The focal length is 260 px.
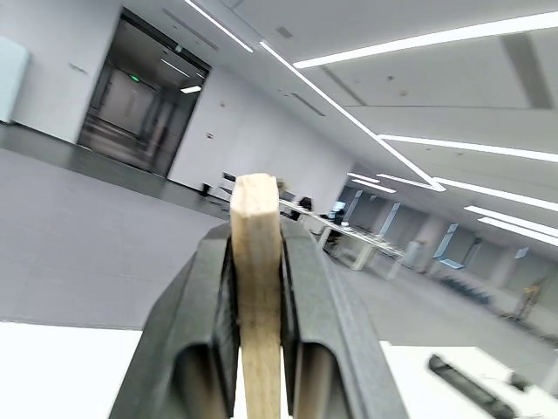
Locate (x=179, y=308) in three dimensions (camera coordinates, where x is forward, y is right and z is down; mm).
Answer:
(63, -22, 22)

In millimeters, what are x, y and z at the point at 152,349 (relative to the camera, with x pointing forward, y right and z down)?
(61, -28, 31)

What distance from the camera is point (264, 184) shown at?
81 millimetres

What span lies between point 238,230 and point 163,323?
0.095 feet

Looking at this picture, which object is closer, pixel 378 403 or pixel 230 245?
pixel 378 403

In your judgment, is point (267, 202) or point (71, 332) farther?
point (71, 332)

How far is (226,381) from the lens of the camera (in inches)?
2.61

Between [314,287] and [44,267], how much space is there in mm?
1798

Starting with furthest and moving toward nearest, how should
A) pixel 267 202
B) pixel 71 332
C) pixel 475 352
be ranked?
pixel 475 352 → pixel 71 332 → pixel 267 202

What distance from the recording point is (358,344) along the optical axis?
0.06 m

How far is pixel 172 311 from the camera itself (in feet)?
0.21

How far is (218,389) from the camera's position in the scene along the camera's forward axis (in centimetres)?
6.6

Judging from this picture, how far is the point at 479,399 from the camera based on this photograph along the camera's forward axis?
2.135 ft

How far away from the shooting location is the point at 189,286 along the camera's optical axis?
6.6 centimetres

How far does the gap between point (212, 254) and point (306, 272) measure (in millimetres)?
27

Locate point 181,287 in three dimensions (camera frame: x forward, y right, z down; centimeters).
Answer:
(6.7, -2.3, 1.8)

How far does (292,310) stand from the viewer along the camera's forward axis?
62 mm

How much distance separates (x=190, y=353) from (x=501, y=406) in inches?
36.00

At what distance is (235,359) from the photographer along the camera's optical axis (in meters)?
0.08

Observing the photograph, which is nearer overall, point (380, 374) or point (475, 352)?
point (380, 374)

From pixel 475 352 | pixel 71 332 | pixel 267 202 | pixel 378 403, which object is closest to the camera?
pixel 378 403

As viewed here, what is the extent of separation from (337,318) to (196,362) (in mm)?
34
